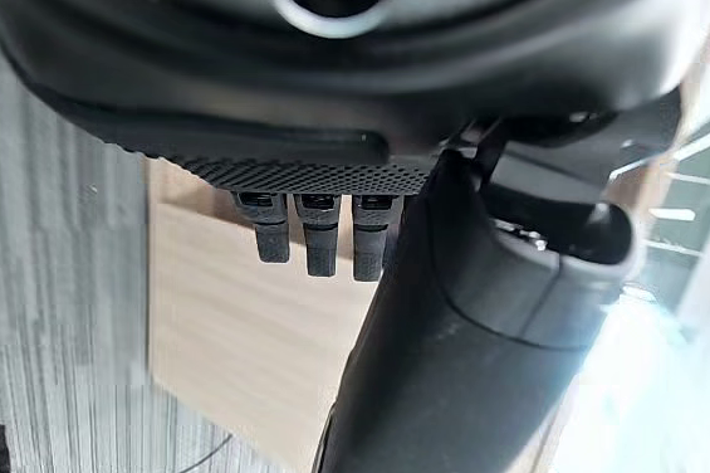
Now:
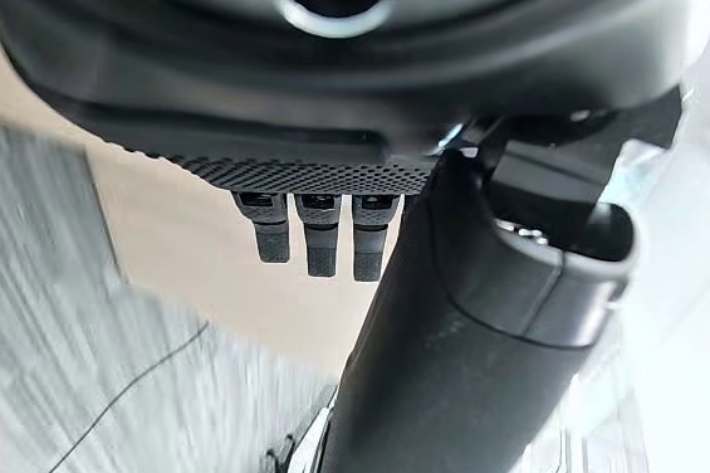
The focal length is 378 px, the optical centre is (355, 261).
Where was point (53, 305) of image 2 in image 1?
[68, 392]
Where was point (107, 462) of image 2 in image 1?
out of view
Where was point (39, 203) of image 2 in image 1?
[90, 281]
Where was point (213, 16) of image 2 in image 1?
on the gripper
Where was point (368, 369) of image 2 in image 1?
on the gripper
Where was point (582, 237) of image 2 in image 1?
on the gripper
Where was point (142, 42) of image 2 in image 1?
on the gripper
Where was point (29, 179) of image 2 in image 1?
[88, 256]
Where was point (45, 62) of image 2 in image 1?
on the gripper
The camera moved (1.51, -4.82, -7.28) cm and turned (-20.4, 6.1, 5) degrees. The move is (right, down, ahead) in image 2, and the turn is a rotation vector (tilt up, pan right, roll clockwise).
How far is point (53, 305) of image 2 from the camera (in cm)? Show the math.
Match in image 1: (68, 392)
Lens distortion: small
Without the rotation = (68, 392) rotated by (20.4, -6.1, -5) degrees = (30, 284)
Shift in x = 30 − 53 = -23 px
Pixels from centre = 30 − 355 = -325 px
Depth = (focal length × move right − pixels from centre × move ahead) ÷ shift = (378 × 1.51 − (-325) × (-7.28)) ÷ (-23) = (570.78 − 2366) ÷ (-23) = -1795.22 ÷ (-23) = 78.1 cm
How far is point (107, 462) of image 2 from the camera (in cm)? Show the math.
Match in image 1: out of view, so can't triangulate
Estimated depth ≈ 107.2 cm
